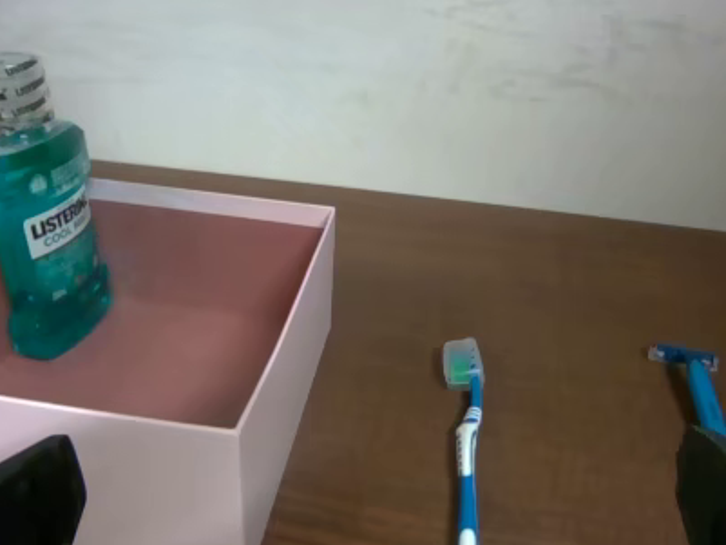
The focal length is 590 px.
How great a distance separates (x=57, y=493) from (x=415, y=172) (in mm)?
554

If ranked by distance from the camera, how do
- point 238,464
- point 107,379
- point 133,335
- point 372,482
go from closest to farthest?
1. point 238,464
2. point 372,482
3. point 107,379
4. point 133,335

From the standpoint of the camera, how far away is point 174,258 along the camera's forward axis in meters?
0.399

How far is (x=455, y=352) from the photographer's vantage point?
14.86 inches

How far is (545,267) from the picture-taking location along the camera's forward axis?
512 millimetres

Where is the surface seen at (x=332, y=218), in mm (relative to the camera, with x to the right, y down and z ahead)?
(-19, -33, 355)

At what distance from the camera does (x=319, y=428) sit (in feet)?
1.091

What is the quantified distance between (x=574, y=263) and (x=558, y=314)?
90 mm

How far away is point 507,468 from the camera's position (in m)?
0.318

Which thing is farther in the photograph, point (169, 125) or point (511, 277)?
point (169, 125)

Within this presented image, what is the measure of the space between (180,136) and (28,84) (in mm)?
339

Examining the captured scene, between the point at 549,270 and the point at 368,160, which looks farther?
the point at 368,160

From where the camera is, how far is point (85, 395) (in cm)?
34.5

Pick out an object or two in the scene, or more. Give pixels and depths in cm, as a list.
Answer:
- blue toothbrush [464, 435]: 31.9 cm
- blue razor [696, 379]: 36.6 cm
- teal mouthwash bottle [42, 238]: 32.4 cm

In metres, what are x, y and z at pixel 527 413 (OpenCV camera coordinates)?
(0.099, 0.084, 0.354)

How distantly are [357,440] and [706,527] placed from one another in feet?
0.840

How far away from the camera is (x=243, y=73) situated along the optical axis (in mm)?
587

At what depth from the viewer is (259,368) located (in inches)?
14.71
